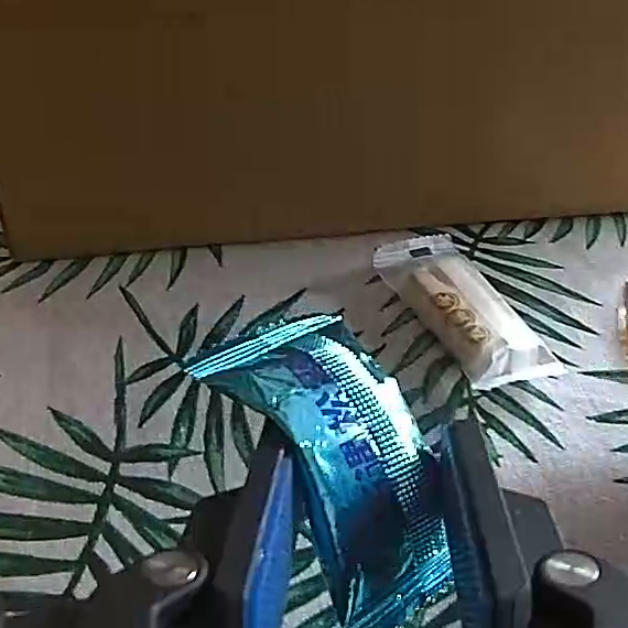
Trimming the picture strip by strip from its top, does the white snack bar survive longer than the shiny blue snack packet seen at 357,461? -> no
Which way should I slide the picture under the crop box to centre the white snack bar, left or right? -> left
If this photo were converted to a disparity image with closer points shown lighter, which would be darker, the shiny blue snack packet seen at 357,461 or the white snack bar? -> the white snack bar
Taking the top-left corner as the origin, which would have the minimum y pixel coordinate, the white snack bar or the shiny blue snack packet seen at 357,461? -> the white snack bar
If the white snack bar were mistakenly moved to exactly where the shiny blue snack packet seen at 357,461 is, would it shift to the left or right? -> left
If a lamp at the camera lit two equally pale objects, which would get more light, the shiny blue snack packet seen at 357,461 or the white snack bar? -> the shiny blue snack packet
